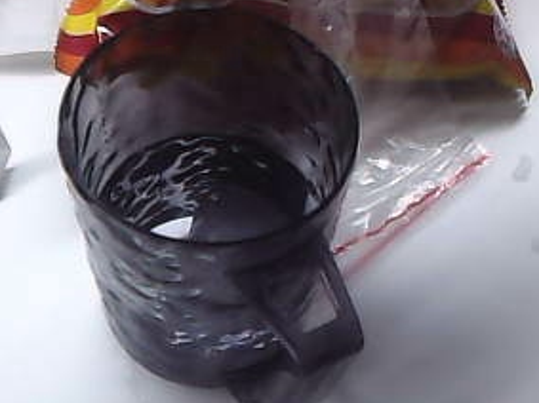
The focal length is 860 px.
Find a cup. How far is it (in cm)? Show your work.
Position in the image: (206, 141)
Endpoints: (206, 10), (212, 384)
Size in pixels = sqrt((212 - 206)^2 + (384 - 10)^2) = 374 px
Real size ≈ 11.6 cm
Depth = focal length * real size / size in pixels = 860 * 11.6 / 374 = 26.7 cm
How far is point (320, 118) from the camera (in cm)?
24.9
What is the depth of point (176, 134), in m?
0.273
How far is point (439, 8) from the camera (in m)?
0.319
